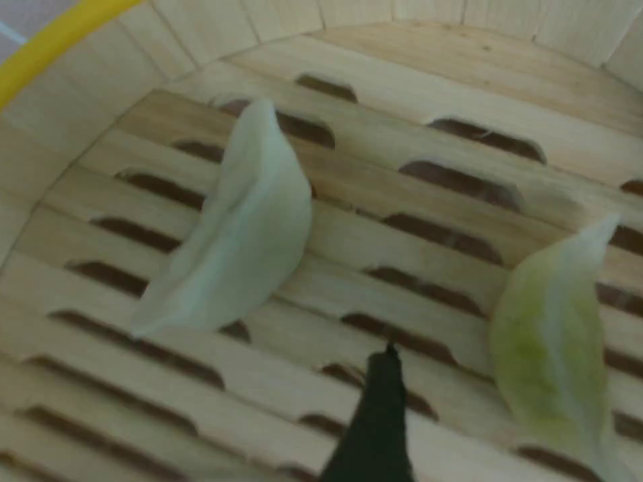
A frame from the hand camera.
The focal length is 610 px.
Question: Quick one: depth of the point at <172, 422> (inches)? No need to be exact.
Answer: Approximately 6 in

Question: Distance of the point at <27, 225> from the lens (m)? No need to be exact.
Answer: Approximately 0.18 m

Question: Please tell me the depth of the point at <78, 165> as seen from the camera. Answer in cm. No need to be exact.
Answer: Approximately 18 cm

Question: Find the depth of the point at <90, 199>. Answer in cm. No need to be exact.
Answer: Approximately 18 cm

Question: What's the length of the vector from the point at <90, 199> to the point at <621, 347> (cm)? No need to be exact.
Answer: Approximately 15 cm

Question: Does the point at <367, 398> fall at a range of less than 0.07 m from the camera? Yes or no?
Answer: No

